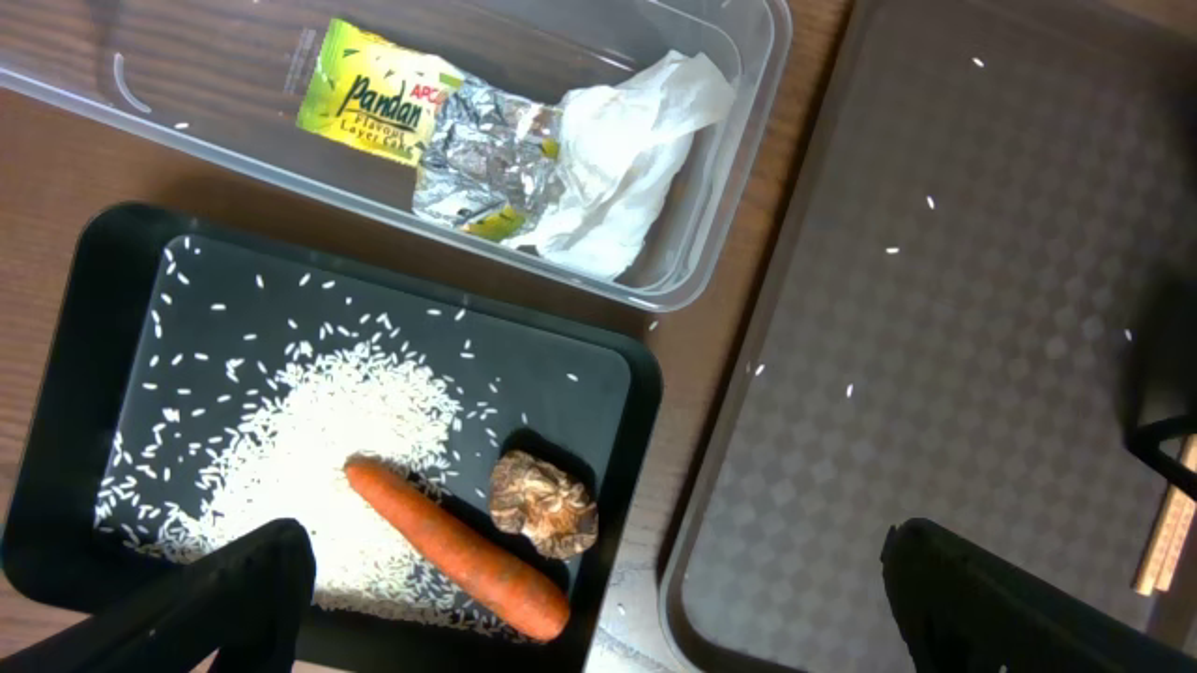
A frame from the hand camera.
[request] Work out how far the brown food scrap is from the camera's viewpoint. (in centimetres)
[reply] Relative to the camera, the brown food scrap sits at a depth of 30.4 cm.
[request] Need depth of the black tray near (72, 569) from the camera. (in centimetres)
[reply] The black tray near (72, 569) sits 29.2 cm from the camera.
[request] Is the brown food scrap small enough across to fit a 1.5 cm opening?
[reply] Nope
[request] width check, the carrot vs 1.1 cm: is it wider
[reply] Yep
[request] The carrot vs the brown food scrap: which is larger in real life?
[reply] Physically, out of the carrot and the brown food scrap, the larger is the carrot.
